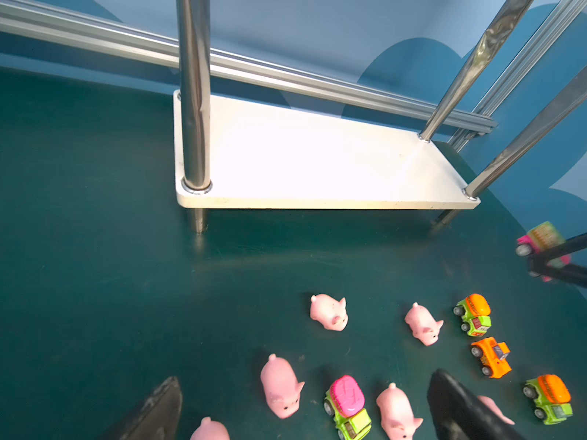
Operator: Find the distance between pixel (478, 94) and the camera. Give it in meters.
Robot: 0.657 m.
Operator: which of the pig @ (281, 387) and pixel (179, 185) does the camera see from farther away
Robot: Pixel (179, 185).
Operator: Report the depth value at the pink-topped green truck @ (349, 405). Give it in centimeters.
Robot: 20.4 cm.
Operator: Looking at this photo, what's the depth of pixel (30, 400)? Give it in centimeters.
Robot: 17.8 cm.
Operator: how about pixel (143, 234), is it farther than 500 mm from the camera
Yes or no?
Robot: No.
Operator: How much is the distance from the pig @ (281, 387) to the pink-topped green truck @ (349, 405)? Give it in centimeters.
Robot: 6.2 cm.
